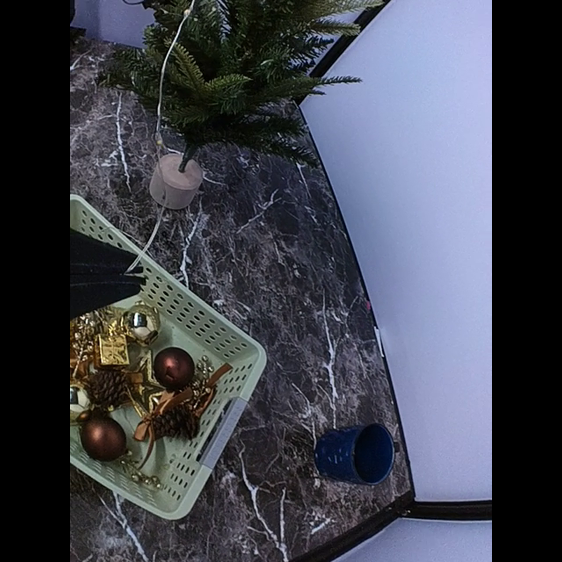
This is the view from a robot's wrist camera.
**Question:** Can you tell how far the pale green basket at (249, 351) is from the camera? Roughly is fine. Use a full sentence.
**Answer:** Looking through the camera, the pale green basket at (249, 351) is about 33 cm away.

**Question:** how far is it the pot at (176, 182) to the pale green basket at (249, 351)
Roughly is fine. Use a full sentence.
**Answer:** From the pot at (176, 182) to the pale green basket at (249, 351) it is 26 cm.

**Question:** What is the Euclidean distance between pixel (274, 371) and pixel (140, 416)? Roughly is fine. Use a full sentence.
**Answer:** Measured in 3D, the distance from pixel (274, 371) to pixel (140, 416) is 20 cm.

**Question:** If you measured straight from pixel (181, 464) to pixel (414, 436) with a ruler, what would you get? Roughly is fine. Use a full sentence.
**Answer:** The direct distance between pixel (181, 464) and pixel (414, 436) works out to 45 cm.

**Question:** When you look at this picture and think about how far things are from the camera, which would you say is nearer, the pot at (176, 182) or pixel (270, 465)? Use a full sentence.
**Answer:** Looking at the pot at (176, 182) and pixel (270, 465), the camera sits closer to pixel (270, 465).

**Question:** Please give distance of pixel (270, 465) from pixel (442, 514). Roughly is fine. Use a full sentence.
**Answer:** Pixel (270, 465) and pixel (442, 514) sit about 37 cm from each other.

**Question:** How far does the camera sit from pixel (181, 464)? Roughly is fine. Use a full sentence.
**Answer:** Pixel (181, 464) sits 26 cm from the camera.

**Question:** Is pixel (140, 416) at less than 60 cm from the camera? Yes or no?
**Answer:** Yes

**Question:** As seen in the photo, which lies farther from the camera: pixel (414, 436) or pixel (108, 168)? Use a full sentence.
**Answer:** Of pixel (414, 436) and pixel (108, 168), the one sitting further away is pixel (414, 436).

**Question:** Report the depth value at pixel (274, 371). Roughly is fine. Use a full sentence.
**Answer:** Pixel (274, 371) lies at roughly 41 cm from the camera.

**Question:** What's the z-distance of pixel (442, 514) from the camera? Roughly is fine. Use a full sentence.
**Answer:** The z-distance from the camera to pixel (442, 514) is 38 cm.

